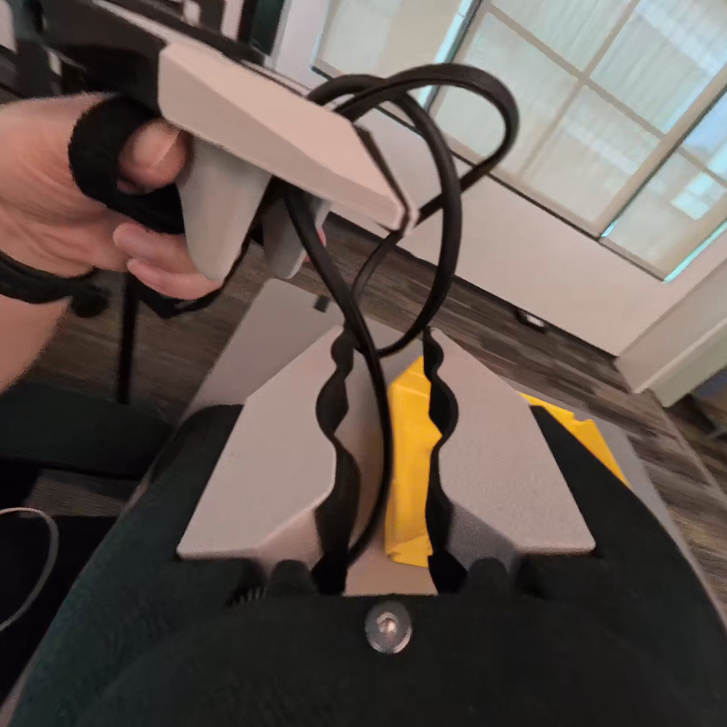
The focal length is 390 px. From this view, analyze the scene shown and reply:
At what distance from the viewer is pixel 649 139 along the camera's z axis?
2.325 metres

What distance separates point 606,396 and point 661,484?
0.727 meters

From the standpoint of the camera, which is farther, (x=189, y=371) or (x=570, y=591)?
(x=189, y=371)

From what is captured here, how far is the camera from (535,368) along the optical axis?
253.0 centimetres

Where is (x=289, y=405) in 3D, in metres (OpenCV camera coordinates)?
(-0.017, 0.010, 0.096)

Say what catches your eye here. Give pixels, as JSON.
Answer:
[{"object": "cable", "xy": [452, 178]}]

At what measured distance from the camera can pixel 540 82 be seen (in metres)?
2.213

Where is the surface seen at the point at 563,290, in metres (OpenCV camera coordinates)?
(1.606, -0.581, 2.942)

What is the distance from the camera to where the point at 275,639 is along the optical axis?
1.99 inches

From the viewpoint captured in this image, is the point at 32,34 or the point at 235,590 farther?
the point at 32,34

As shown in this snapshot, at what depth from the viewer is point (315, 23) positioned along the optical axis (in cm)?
211.3

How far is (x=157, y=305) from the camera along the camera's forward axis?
19.3 centimetres

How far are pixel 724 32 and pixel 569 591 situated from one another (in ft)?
11.006

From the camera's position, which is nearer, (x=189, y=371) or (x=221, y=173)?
(x=221, y=173)

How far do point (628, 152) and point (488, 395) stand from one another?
318.4cm

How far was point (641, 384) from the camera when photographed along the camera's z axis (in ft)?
9.754

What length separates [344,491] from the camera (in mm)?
77

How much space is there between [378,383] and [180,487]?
8.7 cm
